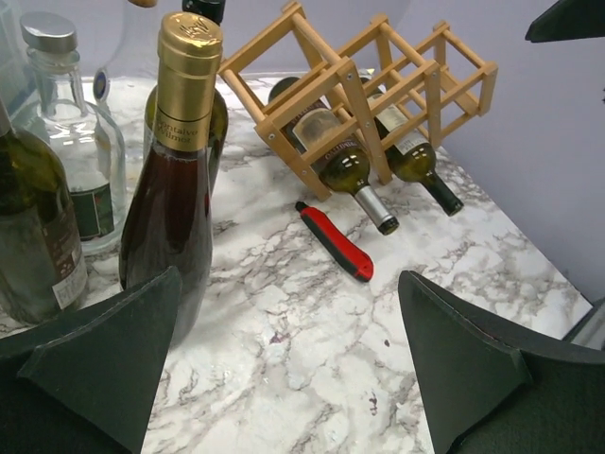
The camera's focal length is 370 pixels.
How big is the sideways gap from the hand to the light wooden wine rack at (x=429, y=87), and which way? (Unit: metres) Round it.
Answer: 0.17 right
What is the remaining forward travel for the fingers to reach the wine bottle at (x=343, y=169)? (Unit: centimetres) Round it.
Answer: 32
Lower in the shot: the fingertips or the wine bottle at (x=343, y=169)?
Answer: the fingertips
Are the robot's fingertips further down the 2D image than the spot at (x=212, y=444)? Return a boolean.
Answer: false
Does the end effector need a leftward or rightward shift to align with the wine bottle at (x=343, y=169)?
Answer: right
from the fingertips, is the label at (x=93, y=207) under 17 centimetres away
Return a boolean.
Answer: false
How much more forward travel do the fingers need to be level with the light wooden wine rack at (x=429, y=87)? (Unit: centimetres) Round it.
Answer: 38
